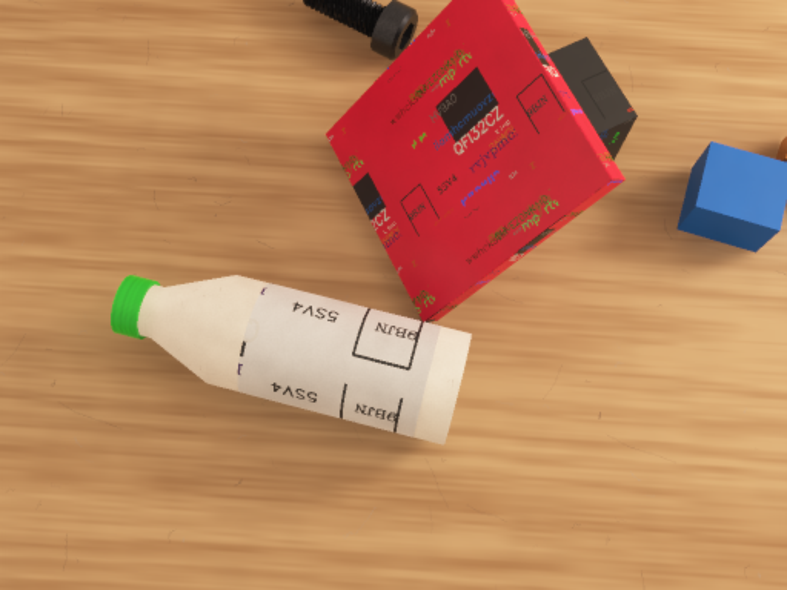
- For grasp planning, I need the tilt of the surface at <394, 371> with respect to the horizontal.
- 11°
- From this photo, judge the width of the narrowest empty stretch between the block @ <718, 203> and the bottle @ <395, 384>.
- 135mm
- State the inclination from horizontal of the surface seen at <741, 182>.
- 0°
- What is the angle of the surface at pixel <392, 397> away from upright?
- 54°
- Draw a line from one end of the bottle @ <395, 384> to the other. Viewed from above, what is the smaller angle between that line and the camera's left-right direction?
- 15°
